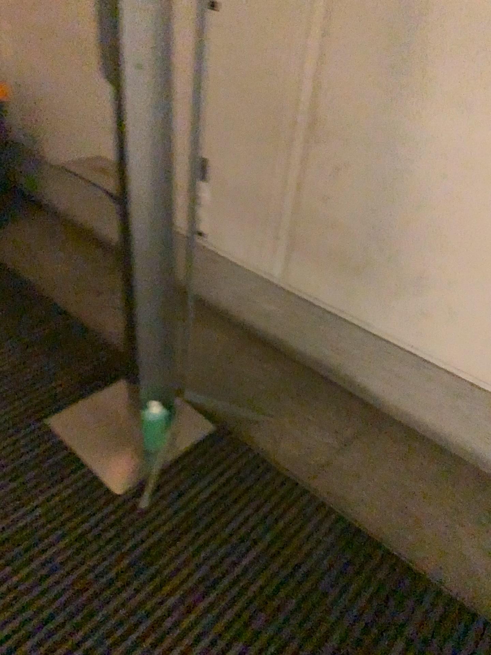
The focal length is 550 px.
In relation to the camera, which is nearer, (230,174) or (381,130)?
(381,130)

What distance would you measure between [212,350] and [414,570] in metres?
1.05

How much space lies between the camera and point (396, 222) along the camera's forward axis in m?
1.64

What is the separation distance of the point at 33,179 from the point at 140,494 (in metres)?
1.97

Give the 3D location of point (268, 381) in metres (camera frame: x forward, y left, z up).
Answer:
(2.02, -0.09, -0.22)

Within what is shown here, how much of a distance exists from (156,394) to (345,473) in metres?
0.64

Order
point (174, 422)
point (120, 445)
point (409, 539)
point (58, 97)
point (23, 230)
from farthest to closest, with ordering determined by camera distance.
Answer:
point (23, 230) → point (58, 97) → point (174, 422) → point (120, 445) → point (409, 539)

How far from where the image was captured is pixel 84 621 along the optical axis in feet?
4.17

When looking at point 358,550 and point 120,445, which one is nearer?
point 358,550

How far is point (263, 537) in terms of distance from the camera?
4.91ft

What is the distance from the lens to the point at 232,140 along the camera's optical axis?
191cm

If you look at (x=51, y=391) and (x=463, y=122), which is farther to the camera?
(x=51, y=391)

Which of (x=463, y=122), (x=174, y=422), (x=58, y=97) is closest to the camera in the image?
(x=463, y=122)

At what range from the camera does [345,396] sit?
2.01 m

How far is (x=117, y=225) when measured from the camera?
1.33 meters

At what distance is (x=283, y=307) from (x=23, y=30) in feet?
5.51

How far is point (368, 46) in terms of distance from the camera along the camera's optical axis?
4.85 ft

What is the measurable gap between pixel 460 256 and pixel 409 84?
49cm

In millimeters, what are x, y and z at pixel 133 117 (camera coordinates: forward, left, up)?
(1218, 248, 450)

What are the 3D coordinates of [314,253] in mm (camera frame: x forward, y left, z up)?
(1885, -241, 231)

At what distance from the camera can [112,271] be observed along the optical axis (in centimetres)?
242

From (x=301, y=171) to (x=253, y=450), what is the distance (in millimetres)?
911

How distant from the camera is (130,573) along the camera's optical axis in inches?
54.1
